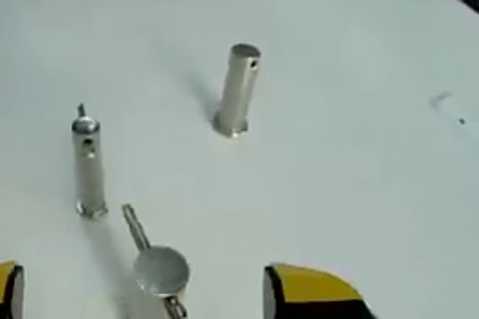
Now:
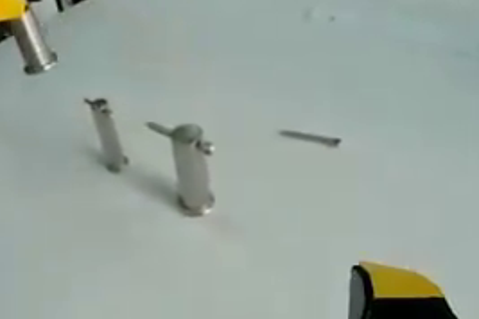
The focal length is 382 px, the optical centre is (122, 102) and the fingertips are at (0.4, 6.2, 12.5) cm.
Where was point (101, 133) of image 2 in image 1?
[78, 171]
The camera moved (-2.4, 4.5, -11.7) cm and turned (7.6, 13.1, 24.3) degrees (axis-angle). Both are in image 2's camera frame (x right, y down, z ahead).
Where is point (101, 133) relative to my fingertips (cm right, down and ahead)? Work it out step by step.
In image 1: (78, 171)
Lens distortion: small
Corrected for the turn = (78, 171) rotated by (-7.6, -13.1, -24.3) degrees = (32, 261)
Shift in y = 261 − 133 = 128 px
Pixels from centre = 261 − 102 = 159 px
Depth = (focal length × move down − pixels from centre × move ahead) / shift = (382 × 4.5 − 159 × (-11.7)) / 128 = (1719 − (-1860.3)) / 128 = 3579.3 / 128 = 28.0 cm
Right of the camera = (x − centre x) × depth / focal length = (101 − 122) × 28.0 / 382 = -1.5 cm
Down from the camera = (y − centre y) × depth / focal length = (133 − 102) × 28.0 / 382 = 2.3 cm
Offset = (right, down, depth) − fingertips = (-1.5, 2.3, 28.0) − (0.4, 6.2, 12.5) = (-1.9, -3.9, 15.5) cm
If I closed now, would that point be between the fingertips? no
